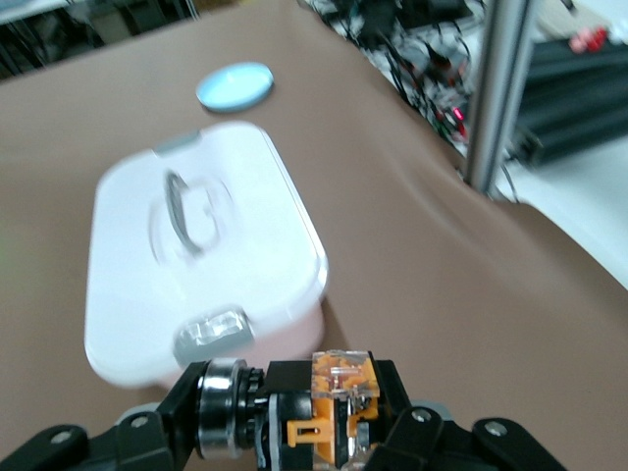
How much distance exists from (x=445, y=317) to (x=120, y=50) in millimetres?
1329

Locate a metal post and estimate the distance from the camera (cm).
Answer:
(496, 97), 44.3 cm

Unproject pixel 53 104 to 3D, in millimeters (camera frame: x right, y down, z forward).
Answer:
(-738, -373, 1056)

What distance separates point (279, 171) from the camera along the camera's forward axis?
0.445 m

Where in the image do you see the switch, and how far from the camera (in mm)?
[329, 403], 128 mm

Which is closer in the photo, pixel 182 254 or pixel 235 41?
pixel 182 254

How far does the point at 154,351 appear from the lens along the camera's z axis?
0.326 meters

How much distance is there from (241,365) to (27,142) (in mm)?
1083

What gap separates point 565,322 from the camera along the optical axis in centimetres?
42.8

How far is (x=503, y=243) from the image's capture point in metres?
0.504

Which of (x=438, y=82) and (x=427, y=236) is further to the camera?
(x=438, y=82)

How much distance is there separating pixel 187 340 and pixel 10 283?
19.93 inches

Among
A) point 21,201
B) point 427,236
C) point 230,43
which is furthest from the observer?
point 230,43

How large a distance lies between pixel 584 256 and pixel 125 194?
58.1cm

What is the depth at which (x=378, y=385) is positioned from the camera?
0.442ft

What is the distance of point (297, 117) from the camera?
0.802m

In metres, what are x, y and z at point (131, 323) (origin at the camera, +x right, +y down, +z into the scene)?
(-0.170, 0.079, 0.348)

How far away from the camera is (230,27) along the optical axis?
1.199 metres

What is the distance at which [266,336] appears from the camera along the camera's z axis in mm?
338
